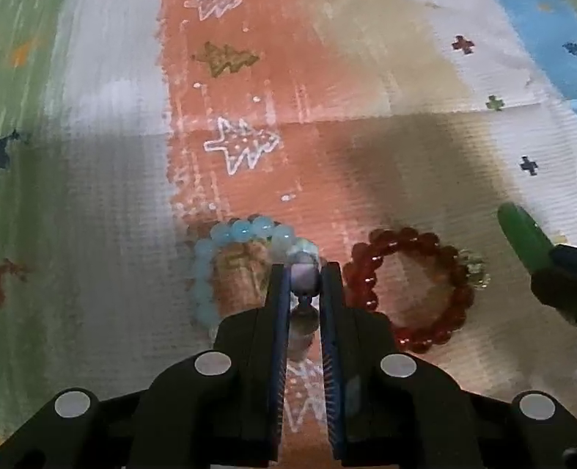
How far does the point at (382, 301) lie from the point of view of this shot (centimetres)?
23.0
What's the distance from my viewpoint to the point at (493, 97) (centimetres)?
30.7
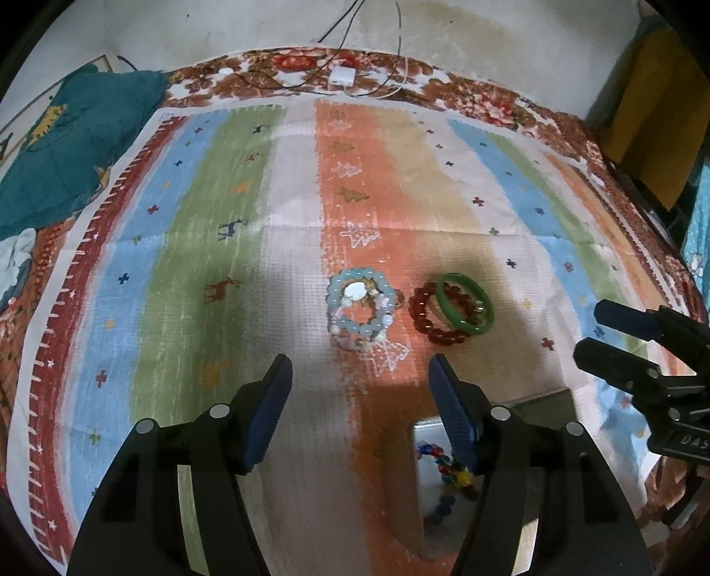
How far does the point at (414, 475) lie from the point of view of this shot (centimetres)?
12.0
What's the distance from my viewpoint to the point at (391, 365) (centimetres)?
22.3
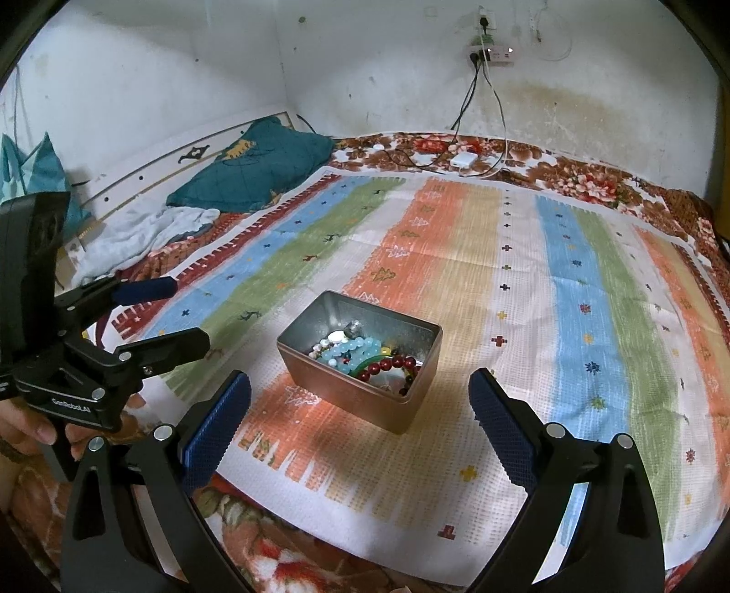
How far does the point at (381, 101) lie from the point of view of this shot (centimetres)?
100.3
What's the distance from my viewpoint to the point at (203, 328) (centimetres)?
38.2
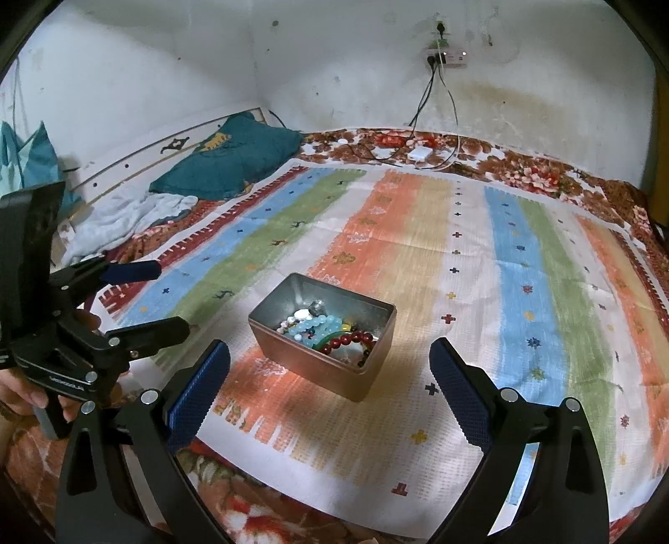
How far does the point at (390, 178) lie from the point of view of this shot (centimetres)?
73.9
What's the distance from my viewpoint to the point at (386, 280) (centimetres)?
40.4
